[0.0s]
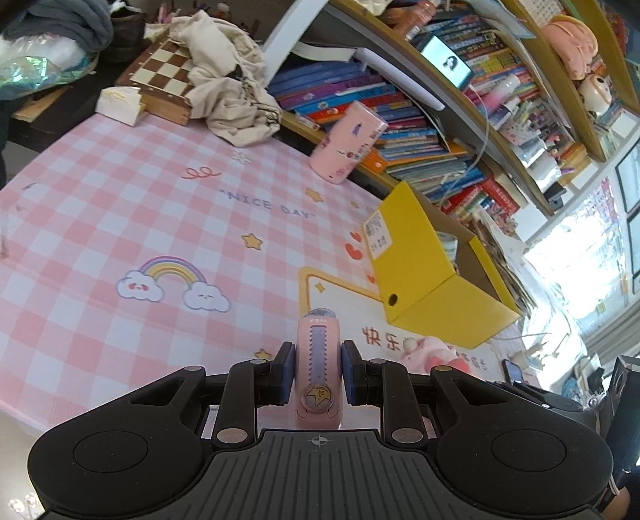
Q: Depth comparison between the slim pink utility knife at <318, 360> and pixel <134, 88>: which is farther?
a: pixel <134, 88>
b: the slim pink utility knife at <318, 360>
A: a
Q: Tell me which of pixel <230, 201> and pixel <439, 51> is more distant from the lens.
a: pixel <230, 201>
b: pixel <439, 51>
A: b
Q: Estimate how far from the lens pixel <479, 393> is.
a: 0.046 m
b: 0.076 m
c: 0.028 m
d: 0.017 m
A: b
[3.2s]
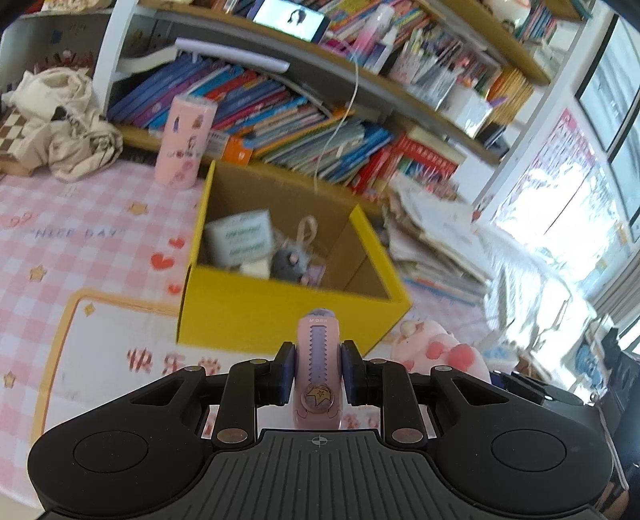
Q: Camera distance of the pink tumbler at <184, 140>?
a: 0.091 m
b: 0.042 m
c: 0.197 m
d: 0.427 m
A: d
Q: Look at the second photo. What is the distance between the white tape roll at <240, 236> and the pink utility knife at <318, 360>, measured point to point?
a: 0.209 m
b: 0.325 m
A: a
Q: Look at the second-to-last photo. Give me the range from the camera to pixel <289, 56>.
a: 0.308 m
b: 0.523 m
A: b
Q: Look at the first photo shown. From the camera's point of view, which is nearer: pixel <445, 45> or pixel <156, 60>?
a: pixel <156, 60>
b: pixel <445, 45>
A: a
